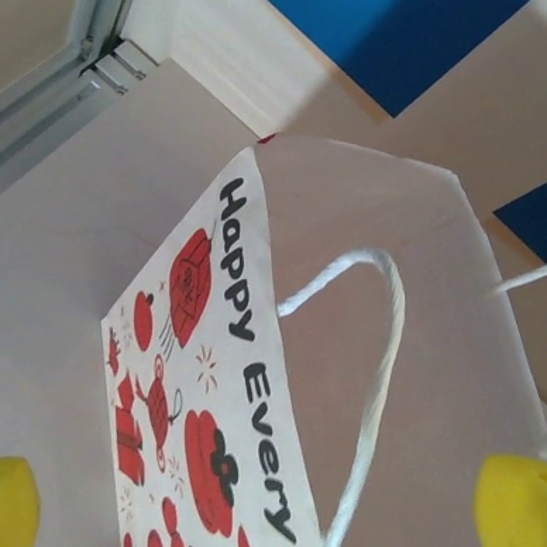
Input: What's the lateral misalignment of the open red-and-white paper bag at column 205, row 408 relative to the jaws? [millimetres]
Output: 21 millimetres left
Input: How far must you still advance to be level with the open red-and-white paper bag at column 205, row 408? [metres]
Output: 0.128 metres
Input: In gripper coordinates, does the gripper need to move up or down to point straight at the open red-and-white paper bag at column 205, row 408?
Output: down
